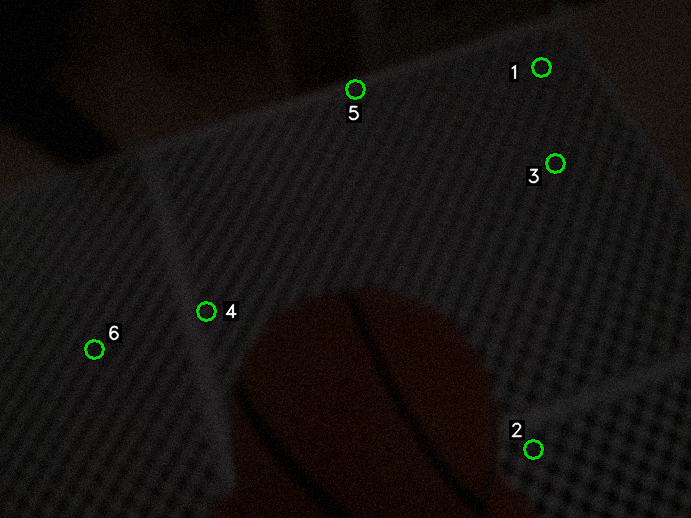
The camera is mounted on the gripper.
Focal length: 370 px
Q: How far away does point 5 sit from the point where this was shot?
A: About 23.0cm
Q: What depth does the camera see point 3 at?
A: About 21.5cm
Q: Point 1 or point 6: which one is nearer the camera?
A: Point 6
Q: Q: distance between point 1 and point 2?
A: About 21.6cm
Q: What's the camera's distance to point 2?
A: About 17.9cm
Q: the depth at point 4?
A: About 20.2cm
